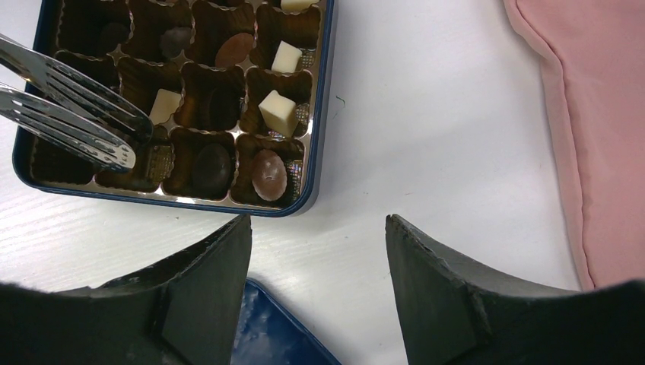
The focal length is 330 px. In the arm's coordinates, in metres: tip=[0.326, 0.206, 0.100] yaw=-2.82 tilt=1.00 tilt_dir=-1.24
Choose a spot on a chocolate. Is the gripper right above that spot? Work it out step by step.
Chocolate: pixel (269, 170)
Going straight down, the gripper lands at: (322, 220)
Error right in the picture ≈ -0.035 m
Error up in the picture ≈ 0.035 m
Picture right, in the arm's axes = (cos(yaw), sin(yaw)) = (cos(-2.82), sin(-2.82)) = (-0.949, -0.316)
Picture up, in the arm's axes = (-sin(yaw), cos(yaw)) = (0.316, -0.949)
Move = error right · picture right + error up · picture up = -0.035 · (-0.949, -0.316) + 0.035 · (0.316, -0.949) = (0.044, -0.022) m
New position = tip + move = (0.326, 0.206) + (0.044, -0.022) = (0.370, 0.184) m
Length of the move = √(0.044² + (-0.022)²) = 0.049 m
Lined up (within 0.02 m)? 0.049 ≥ 0.02, so no
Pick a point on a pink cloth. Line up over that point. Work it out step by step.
Pink cloth: pixel (585, 33)
Going straight down, the gripper lands at: (322, 220)
Error right in the picture ≈ 0.187 m
Error up in the picture ≈ 0.131 m
Picture right, in the arm's axes = (cos(yaw), sin(yaw)) = (cos(-2.82), sin(-2.82)) = (-0.949, -0.316)
Picture up, in the arm's axes = (-sin(yaw), cos(yaw)) = (0.316, -0.949)
Move = error right · picture right + error up · picture up = 0.187 · (-0.949, -0.316) + 0.131 · (0.316, -0.949) = (-0.136, -0.183) m
New position = tip + move = (0.326, 0.206) + (-0.136, -0.183) = (0.190, 0.023) m
Length of the move = √((-0.136)² + (-0.183)²) = 0.228 m
Lined up already (within 0.02 m)? 0.228 ≥ 0.02, so no
